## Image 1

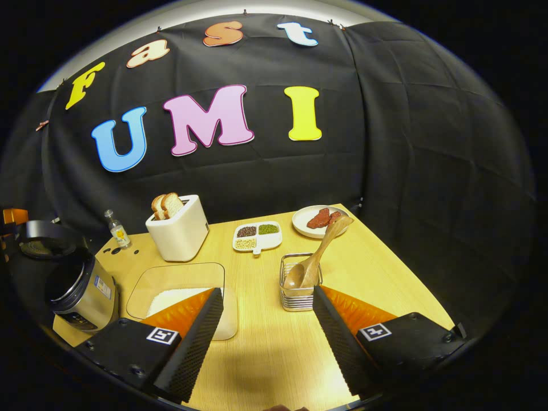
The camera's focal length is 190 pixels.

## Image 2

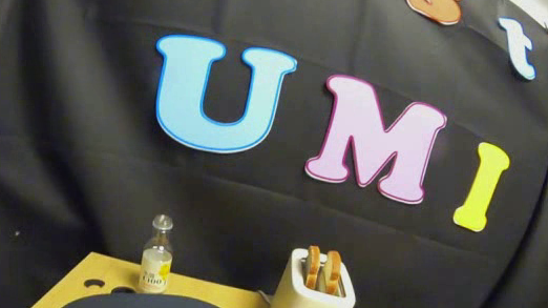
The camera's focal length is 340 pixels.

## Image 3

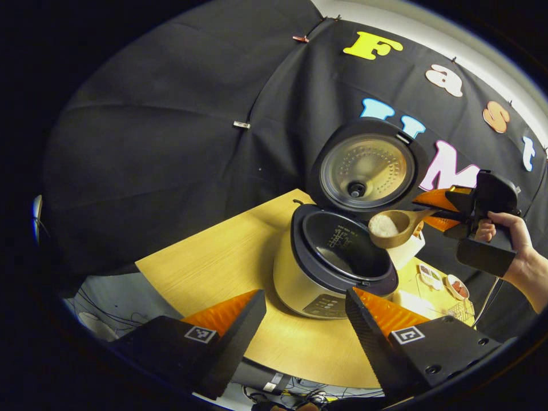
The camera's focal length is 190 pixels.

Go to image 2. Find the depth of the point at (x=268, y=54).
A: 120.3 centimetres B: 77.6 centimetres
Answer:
B
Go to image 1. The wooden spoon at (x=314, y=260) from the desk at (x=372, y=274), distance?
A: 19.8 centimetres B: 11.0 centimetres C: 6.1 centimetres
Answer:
A
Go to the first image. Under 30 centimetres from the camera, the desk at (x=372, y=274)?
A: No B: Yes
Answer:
A
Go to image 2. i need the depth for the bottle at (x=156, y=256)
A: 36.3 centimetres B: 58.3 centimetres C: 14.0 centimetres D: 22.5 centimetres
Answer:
B
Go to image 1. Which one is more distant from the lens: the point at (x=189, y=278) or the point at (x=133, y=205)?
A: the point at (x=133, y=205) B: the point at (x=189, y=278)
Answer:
A
